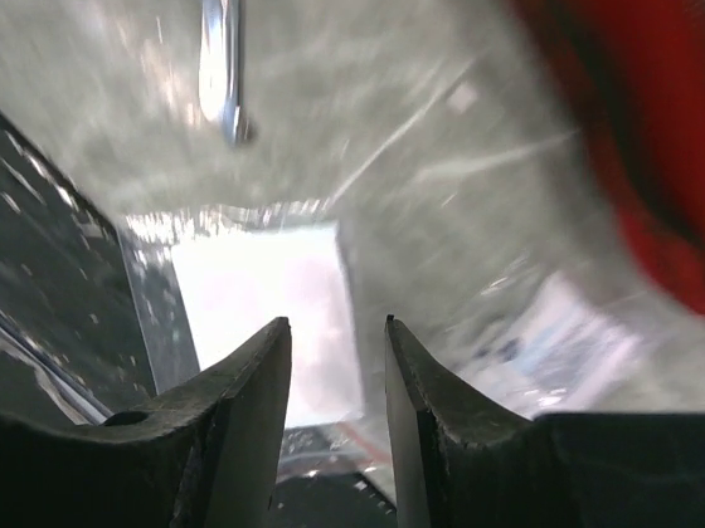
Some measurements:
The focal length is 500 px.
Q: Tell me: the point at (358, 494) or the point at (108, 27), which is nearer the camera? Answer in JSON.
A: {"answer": "point at (108, 27)"}
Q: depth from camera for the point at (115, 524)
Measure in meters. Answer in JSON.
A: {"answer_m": 0.051}
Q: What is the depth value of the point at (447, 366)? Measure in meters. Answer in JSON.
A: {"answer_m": 0.216}
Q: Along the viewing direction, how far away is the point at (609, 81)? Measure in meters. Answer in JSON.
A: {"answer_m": 0.175}
